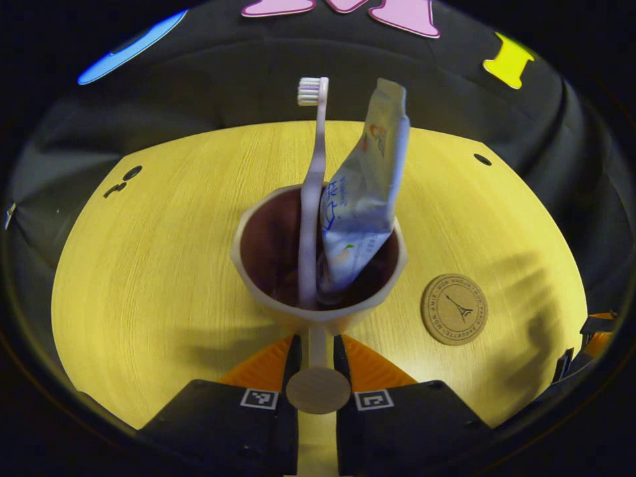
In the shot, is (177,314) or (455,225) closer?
(177,314)

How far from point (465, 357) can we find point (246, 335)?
226mm

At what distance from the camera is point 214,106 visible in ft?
1.061

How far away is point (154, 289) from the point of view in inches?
7.22

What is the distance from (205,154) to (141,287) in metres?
0.292

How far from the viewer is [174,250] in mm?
215

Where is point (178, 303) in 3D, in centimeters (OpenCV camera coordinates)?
(-14.7, 7.7, 17.8)

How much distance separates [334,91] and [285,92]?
0.100 meters

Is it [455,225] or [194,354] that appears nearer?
[194,354]

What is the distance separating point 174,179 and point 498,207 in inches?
23.04

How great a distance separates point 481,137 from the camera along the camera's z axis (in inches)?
16.54

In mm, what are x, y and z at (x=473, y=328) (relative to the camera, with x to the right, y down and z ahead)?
(171, 111, 166)

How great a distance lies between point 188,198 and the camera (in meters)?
0.266

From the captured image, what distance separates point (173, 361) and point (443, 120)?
27.98 inches

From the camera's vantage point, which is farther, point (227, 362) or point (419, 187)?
point (419, 187)

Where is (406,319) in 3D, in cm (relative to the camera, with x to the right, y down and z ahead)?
(8.7, 9.0, 18.1)

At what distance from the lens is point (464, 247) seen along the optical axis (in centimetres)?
23.2

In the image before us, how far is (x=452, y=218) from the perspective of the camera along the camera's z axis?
0.853 feet

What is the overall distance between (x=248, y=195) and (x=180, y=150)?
0.872ft

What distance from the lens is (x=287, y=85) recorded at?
1.007ft

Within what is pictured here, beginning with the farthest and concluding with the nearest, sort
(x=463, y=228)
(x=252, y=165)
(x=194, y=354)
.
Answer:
1. (x=252, y=165)
2. (x=463, y=228)
3. (x=194, y=354)

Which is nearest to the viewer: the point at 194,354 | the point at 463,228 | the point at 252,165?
the point at 194,354
